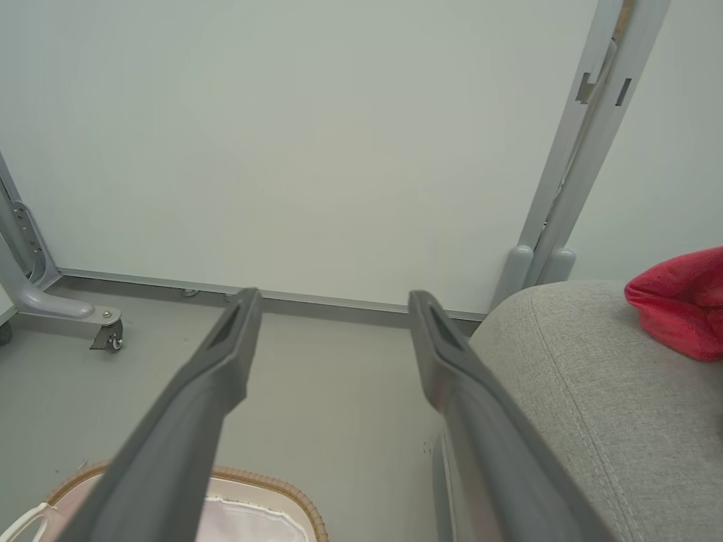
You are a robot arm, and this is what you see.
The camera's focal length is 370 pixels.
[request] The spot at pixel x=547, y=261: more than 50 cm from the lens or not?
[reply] yep
